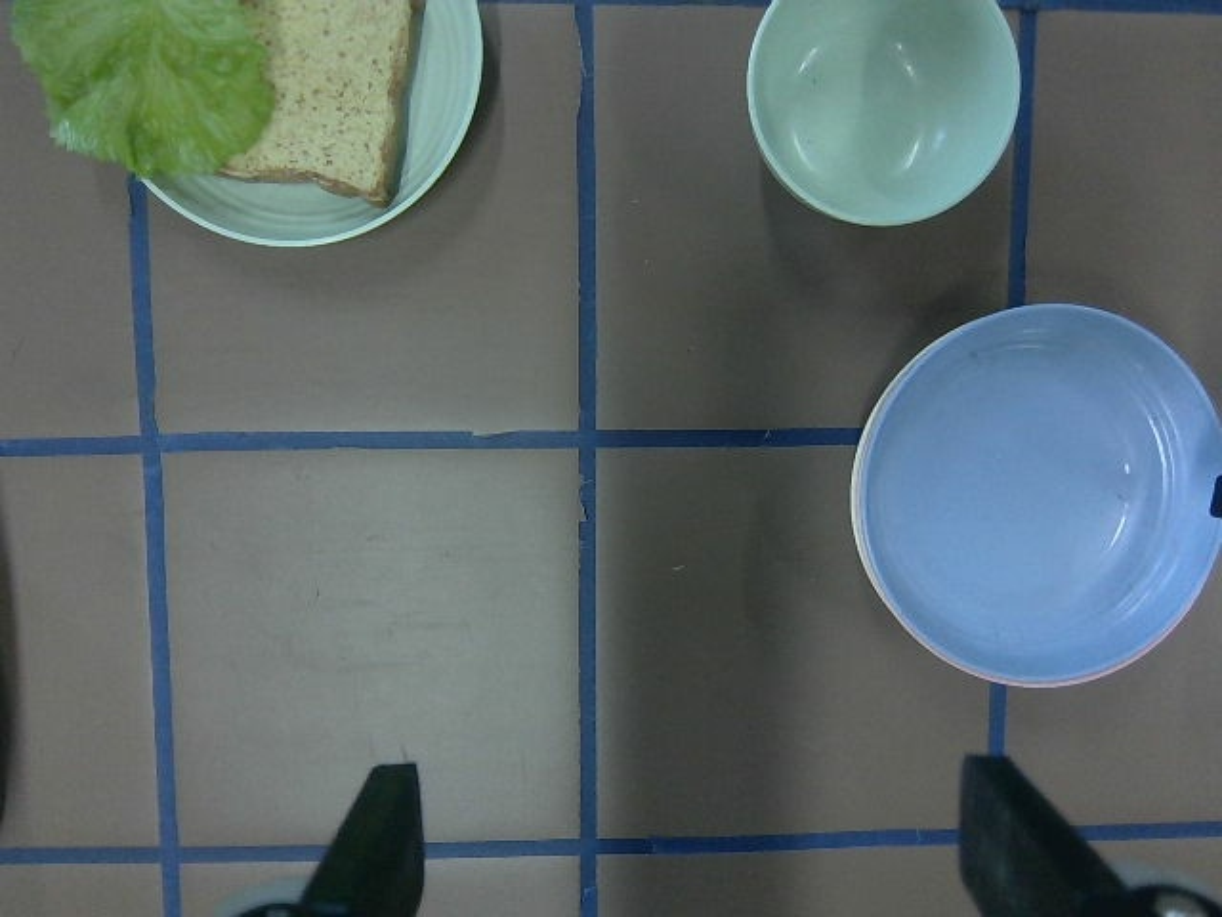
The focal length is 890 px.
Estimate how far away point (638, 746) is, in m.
0.52
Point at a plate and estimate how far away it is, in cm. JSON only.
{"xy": [1037, 467], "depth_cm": 50.4}
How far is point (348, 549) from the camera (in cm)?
49.9
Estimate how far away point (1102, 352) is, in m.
0.49
